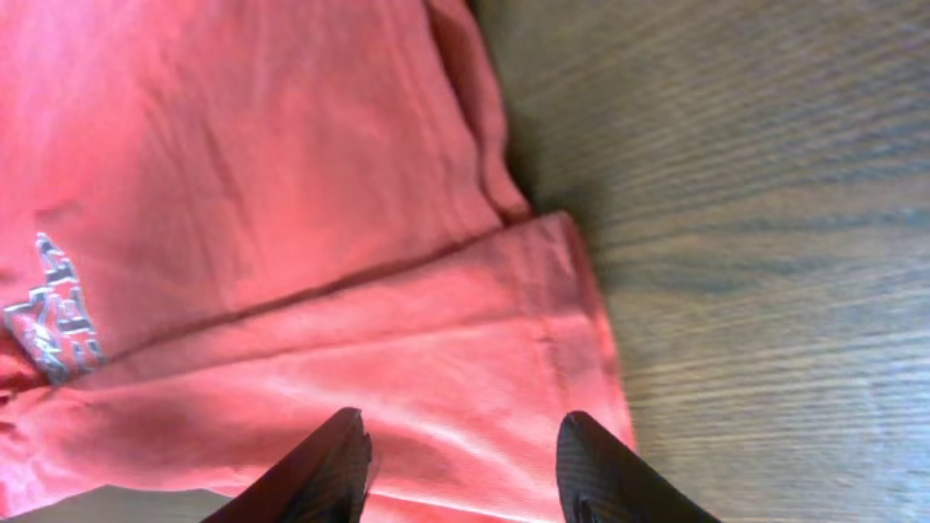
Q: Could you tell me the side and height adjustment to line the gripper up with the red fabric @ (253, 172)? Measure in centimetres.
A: Left 8.8 centimetres, then up 2.3 centimetres.
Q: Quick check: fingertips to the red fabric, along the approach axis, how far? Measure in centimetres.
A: 12.2 centimetres.
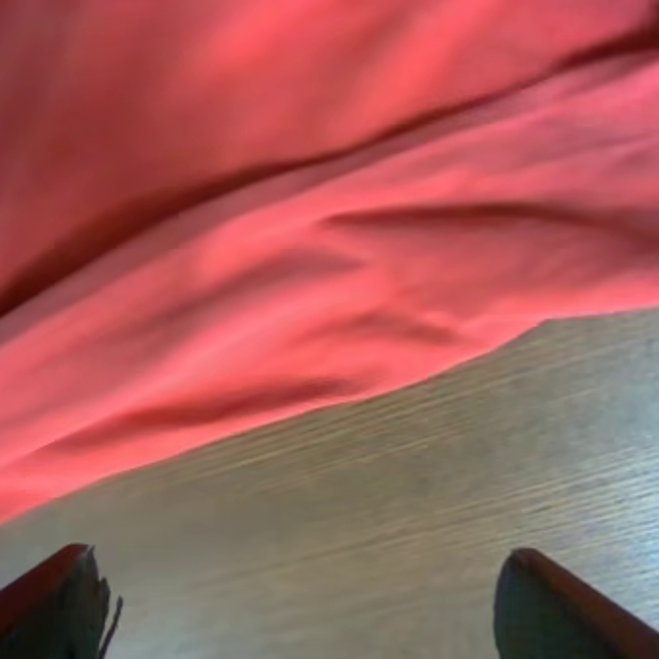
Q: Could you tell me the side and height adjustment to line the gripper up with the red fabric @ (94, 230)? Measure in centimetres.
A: Left 7.5 centimetres, then up 1.5 centimetres.
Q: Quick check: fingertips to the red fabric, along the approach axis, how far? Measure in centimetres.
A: 15.3 centimetres.
